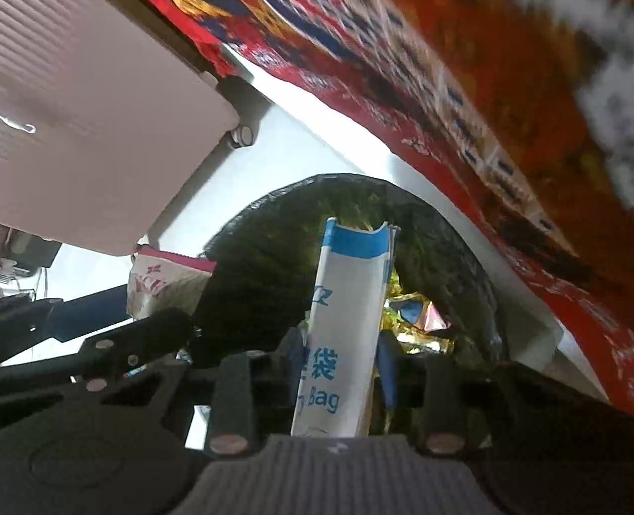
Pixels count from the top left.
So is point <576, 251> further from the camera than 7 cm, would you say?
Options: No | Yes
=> Yes
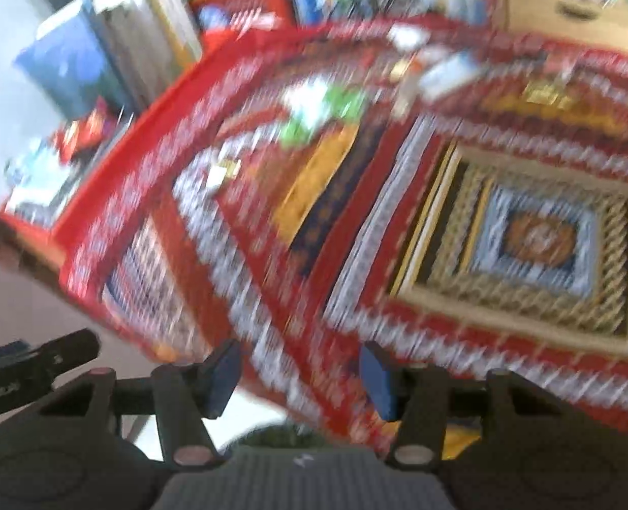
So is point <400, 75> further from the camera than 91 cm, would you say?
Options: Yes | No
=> No
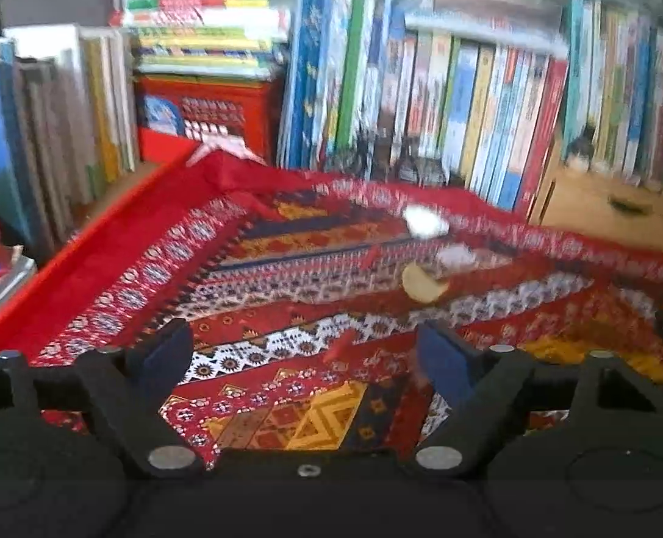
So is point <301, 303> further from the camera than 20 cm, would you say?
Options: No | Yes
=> Yes
